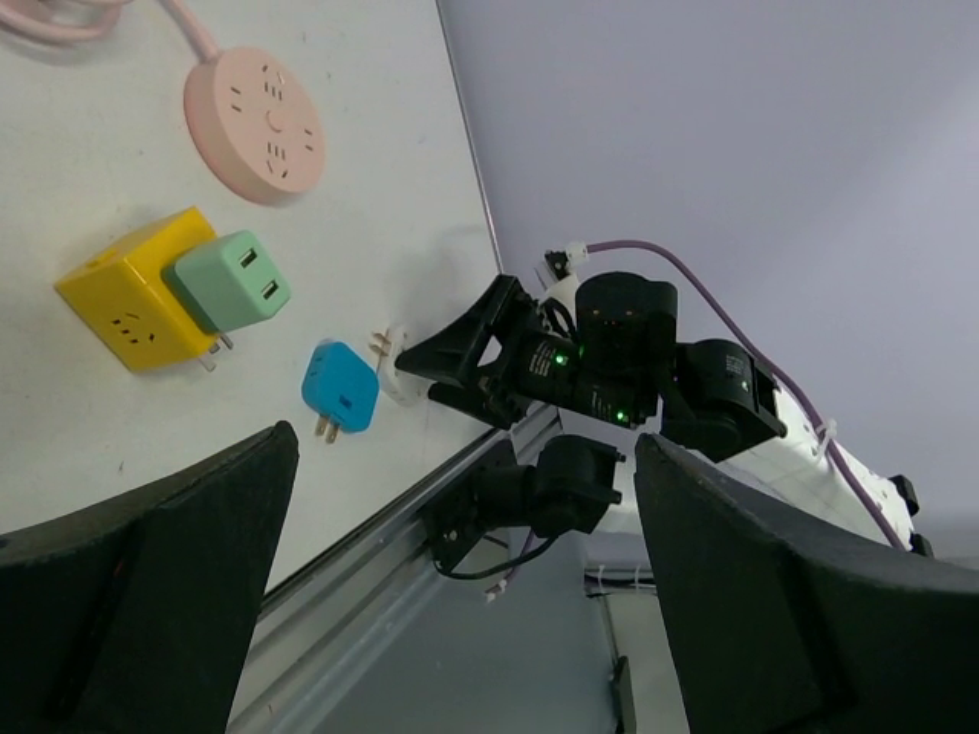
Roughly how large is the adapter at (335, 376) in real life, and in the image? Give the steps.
True span ≈ 7.2 cm
Edges: (324, 343), (355, 431)
Span in the image = √((355 - 324)² + (431 - 343)²) = 93 px
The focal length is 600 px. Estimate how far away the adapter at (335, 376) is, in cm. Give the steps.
Distance from the camera = focal length · true span / span in the image = 600 · 7.2 / 93 = 46.5 cm
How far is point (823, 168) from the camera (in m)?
0.676
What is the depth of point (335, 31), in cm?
54.2
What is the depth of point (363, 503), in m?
0.484
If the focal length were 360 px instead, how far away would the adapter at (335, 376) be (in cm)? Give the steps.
Distance from the camera = focal length · true span / span in the image = 360 · 7.2 / 93 = 27.9 cm
